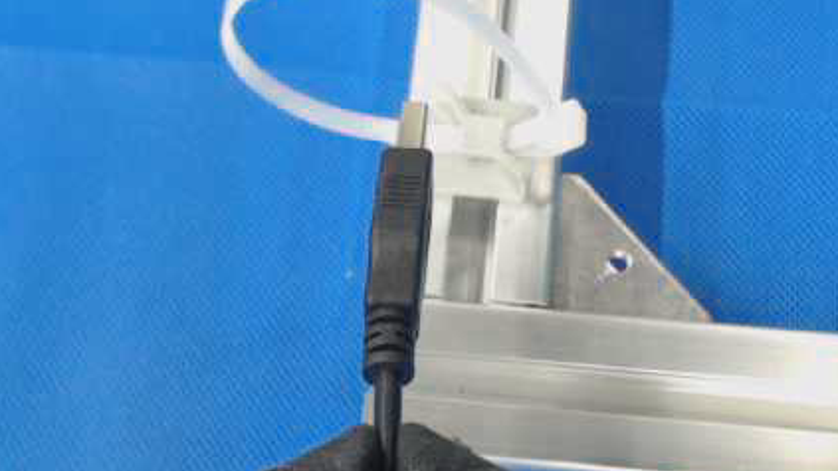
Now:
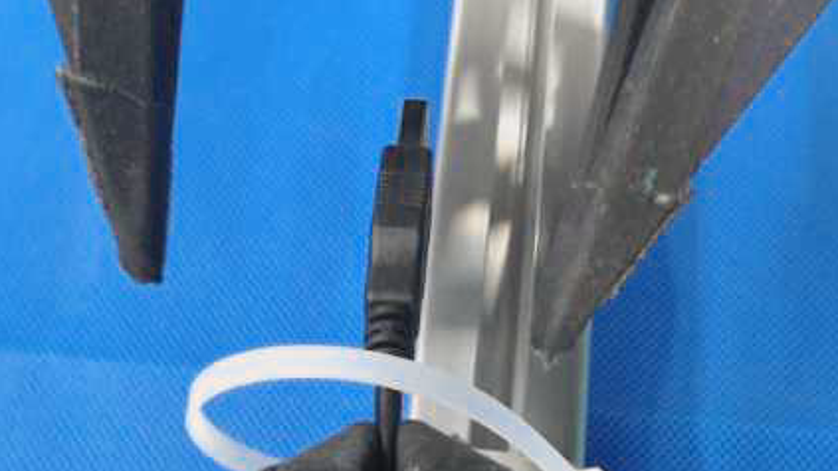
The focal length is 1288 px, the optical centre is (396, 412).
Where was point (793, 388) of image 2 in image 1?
[754, 74]
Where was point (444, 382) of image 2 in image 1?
out of view
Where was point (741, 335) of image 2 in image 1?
[710, 29]
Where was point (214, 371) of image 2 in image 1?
out of view
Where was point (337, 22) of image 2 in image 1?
out of view
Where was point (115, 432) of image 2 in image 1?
[153, 116]
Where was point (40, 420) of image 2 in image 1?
[86, 107]
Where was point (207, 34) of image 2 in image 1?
out of view
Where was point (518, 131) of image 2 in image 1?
out of view
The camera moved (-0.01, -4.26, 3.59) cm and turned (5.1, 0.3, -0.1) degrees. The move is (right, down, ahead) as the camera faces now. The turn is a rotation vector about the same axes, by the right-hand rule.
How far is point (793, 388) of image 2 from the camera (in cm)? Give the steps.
In image 1: (754, 74)
Lens distortion: small
With the camera's turn undone = (754, 74) rotated by (-5.1, -0.3, 0.1) degrees = (741, 195)
Disparity in y = 195 - 388 = -193 px
Pixels from centre = 195 - 412 = -217 px
Depth = (focal length * move down - pixels from centre * move ahead) / disparity = (1288 * (-4.26) - (-217) * 3.59) / (-193) = (-5486.88 - (-779.03)) / (-193) = -4707.85 / (-193) = 24.4 cm
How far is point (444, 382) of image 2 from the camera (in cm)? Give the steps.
In image 1: out of view, so can't triangulate
Depth by eye: about 16.7 cm
